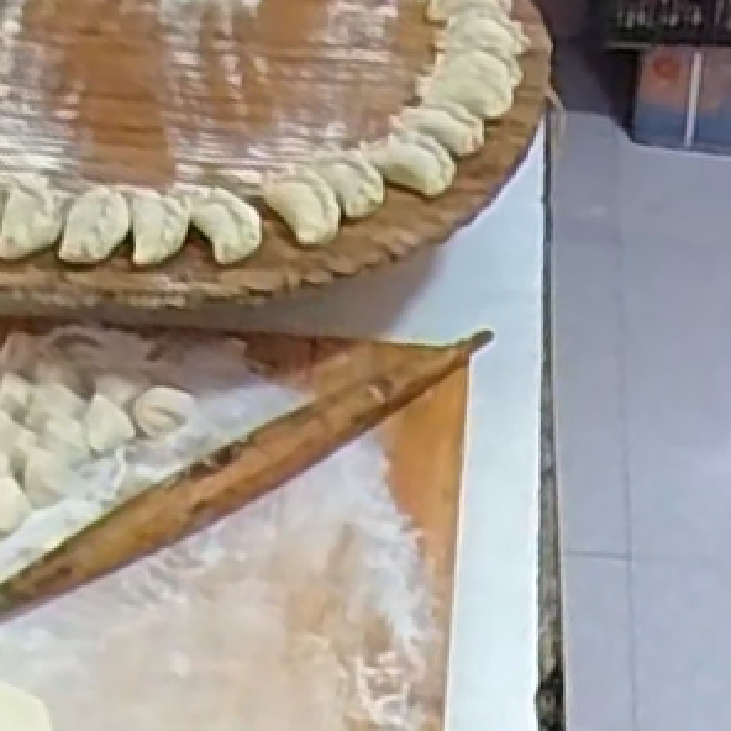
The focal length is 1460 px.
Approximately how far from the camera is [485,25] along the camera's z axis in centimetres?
94.5

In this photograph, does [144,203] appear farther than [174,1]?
No

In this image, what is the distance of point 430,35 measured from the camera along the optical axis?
0.965 m

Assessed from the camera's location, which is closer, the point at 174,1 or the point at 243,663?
the point at 243,663

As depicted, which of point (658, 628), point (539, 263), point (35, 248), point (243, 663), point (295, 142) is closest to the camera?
point (243, 663)

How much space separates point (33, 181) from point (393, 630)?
33.3 centimetres

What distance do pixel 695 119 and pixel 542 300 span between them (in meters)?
1.494

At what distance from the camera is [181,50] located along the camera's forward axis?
38.24 inches

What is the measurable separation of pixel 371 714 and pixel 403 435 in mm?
183

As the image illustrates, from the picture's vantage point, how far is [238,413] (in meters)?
0.843

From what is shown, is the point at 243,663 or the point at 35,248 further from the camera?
the point at 35,248

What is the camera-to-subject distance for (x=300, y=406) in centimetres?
83.0

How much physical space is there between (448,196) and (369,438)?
0.144 meters

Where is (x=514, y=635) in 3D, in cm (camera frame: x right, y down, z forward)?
(7.8, 14.1, 75.7)

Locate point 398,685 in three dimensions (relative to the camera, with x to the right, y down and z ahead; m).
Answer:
(0.016, 0.155, 0.703)

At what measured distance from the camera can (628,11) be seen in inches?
90.37

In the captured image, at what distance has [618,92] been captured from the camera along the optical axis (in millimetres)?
2413

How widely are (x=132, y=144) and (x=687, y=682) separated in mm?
976

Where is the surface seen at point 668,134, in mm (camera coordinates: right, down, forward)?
(503, -384, 2403)

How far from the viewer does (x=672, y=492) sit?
1.786 meters

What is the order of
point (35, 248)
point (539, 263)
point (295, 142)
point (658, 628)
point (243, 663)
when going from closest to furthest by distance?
point (243, 663) < point (35, 248) < point (295, 142) < point (539, 263) < point (658, 628)

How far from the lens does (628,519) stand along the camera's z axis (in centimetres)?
175.2

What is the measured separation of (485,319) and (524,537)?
19.3cm
